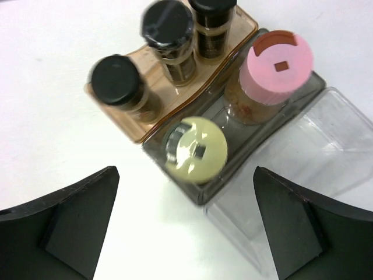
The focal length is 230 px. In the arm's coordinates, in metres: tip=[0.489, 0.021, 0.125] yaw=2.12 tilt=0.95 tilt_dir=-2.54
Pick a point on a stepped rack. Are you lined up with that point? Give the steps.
Stepped rack: pixel (332, 146)
Going straight down, the gripper lands at: (186, 170)
Error right in the picture ≈ 0.158 m
Error up in the picture ≈ 0.022 m
Picture right, in the arm's axes = (cos(yaw), sin(yaw)) = (cos(2.12), sin(2.12)) = (-0.522, 0.853)
Picture up, in the arm's axes = (-sin(yaw), cos(yaw)) = (-0.853, -0.522)
Move = error right × picture right + error up × picture up = 0.158 × (-0.522, 0.853) + 0.022 × (-0.853, -0.522) = (-0.101, 0.123) m
Goal = tip + move = (0.489, 0.021) + (-0.101, 0.123) = (0.388, 0.144) m
Distance to move = √((-0.101)² + 0.123²) = 0.159 m
Lined up (within 0.02 m)? 0.159 ≥ 0.02, so no
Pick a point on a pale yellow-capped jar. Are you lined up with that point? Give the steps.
Pale yellow-capped jar: pixel (195, 149)
Going straight down, the gripper lands at: (186, 170)
Error right in the picture ≈ 0.007 m
Error up in the picture ≈ 0.015 m
Picture right, in the arm's axes = (cos(yaw), sin(yaw)) = (cos(2.12), sin(2.12)) = (-0.522, 0.853)
Picture up, in the arm's axes = (-sin(yaw), cos(yaw)) = (-0.853, -0.522)
Move = error right × picture right + error up × picture up = 0.007 × (-0.522, 0.853) + 0.015 × (-0.853, -0.522) = (-0.016, -0.002) m
Goal = tip + move = (0.489, 0.021) + (-0.016, -0.002) = (0.473, 0.019) m
Distance to move = √((-0.016)² + (-0.002)²) = 0.016 m
Lined up (within 0.02 m)? 0.016 < 0.02, so yes
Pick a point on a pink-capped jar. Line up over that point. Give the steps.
Pink-capped jar: pixel (279, 64)
Going straight down, the gripper lands at: (186, 170)
Error right in the picture ≈ 0.067 m
Error up in the picture ≈ 0.074 m
Picture right, in the arm's axes = (cos(yaw), sin(yaw)) = (cos(2.12), sin(2.12)) = (-0.522, 0.853)
Picture up, in the arm's axes = (-sin(yaw), cos(yaw)) = (-0.853, -0.522)
Move = error right × picture right + error up × picture up = 0.067 × (-0.522, 0.853) + 0.074 × (-0.853, -0.522) = (-0.098, 0.019) m
Goal = tip + move = (0.489, 0.021) + (-0.098, 0.019) = (0.391, 0.040) m
Distance to move = √((-0.098)² + 0.019²) = 0.100 m
Lined up before moving (within 0.02 m)? 0.100 ≥ 0.02, so no
